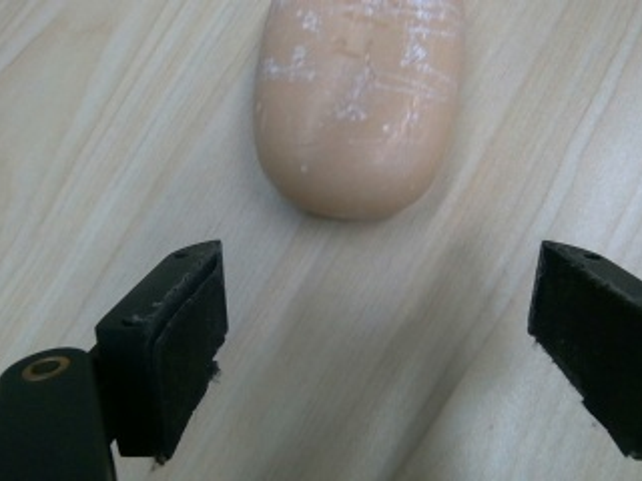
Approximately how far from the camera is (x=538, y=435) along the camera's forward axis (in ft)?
0.405

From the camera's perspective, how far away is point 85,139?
0.149 metres

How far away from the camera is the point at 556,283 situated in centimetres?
8.7

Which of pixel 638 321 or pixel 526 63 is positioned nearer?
pixel 638 321

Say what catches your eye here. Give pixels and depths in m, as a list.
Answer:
- bar (358,103): 0.113 m

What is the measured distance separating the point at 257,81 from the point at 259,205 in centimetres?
3.8

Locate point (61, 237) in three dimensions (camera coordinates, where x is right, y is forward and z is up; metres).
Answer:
(-0.085, 0.145, 0.001)

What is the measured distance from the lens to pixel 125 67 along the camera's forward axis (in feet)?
0.498

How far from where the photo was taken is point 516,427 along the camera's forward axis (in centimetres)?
12.4

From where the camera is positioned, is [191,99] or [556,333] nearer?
[556,333]

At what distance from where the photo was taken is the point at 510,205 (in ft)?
0.437

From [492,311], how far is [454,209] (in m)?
0.033

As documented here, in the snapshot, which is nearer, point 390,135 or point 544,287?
point 544,287

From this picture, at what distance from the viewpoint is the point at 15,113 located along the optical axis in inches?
6.03

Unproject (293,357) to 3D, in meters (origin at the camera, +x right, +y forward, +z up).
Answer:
(-0.008, 0.133, -0.036)

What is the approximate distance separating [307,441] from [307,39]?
0.115 m

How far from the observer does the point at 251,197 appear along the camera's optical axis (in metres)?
0.141

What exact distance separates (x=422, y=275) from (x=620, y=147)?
0.247 feet
